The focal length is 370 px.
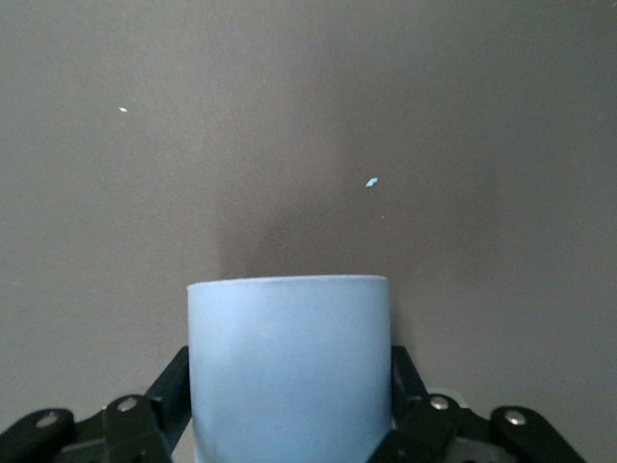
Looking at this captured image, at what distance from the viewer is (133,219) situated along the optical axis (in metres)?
0.212

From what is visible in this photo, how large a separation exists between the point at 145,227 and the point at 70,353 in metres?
0.080

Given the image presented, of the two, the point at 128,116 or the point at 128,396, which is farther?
the point at 128,116

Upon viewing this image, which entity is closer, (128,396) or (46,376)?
(128,396)

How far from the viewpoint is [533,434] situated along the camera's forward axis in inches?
3.68

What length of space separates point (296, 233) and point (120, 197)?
10.3cm

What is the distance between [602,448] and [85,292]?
0.303 meters

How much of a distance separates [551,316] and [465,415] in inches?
5.71

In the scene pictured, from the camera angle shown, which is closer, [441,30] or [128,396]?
[128,396]

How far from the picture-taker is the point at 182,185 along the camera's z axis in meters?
0.214

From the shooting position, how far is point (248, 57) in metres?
0.222

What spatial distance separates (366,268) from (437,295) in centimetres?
4.3

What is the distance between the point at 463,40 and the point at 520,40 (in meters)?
0.036

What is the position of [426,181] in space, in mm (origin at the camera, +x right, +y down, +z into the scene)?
(68, -30, 219)

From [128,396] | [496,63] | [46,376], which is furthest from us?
[496,63]

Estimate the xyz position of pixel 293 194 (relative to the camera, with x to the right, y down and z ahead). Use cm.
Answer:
(-1.0, -2.2, 21.6)

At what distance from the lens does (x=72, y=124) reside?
215mm

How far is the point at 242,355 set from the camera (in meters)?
0.112

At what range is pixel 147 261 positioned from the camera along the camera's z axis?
210mm

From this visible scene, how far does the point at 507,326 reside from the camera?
213 millimetres

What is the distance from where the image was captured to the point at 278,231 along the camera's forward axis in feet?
0.702

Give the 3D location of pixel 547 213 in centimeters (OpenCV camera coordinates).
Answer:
(14.0, -1.1, 22.0)

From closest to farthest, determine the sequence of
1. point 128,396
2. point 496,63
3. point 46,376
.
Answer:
point 128,396
point 46,376
point 496,63
